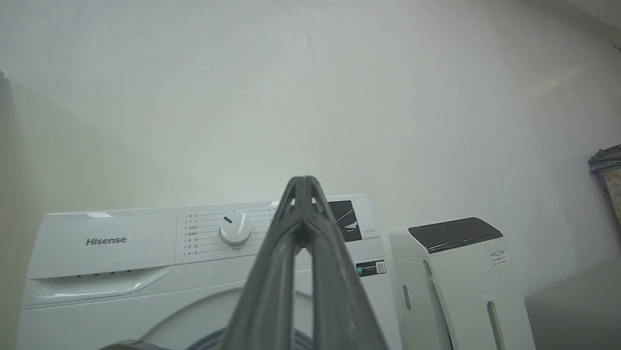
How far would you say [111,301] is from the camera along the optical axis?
13.54 inches

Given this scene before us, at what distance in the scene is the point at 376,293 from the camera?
0.465m

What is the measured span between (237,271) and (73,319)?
0.787 feet

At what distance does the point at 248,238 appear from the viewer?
1.436ft

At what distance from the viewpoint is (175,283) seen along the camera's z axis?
0.378 metres

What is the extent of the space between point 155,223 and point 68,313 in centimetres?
16.7

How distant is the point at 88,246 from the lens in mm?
362

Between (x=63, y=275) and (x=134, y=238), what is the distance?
0.105 meters

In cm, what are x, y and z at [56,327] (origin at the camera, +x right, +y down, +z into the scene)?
(-35.9, 23.0, 31.1)

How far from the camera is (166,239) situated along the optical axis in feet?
1.308

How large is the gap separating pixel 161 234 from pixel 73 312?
15.5 centimetres

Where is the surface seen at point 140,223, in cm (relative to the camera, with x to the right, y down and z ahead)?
(-28.5, 9.6, 39.8)

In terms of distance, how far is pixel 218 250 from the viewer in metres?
0.415

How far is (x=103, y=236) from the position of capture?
37.4cm

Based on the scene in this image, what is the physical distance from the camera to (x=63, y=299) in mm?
326

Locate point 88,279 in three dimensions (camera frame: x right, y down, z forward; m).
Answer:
(-0.338, 0.172, 0.348)

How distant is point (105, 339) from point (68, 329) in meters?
0.053

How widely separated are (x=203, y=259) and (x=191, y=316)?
0.288 ft
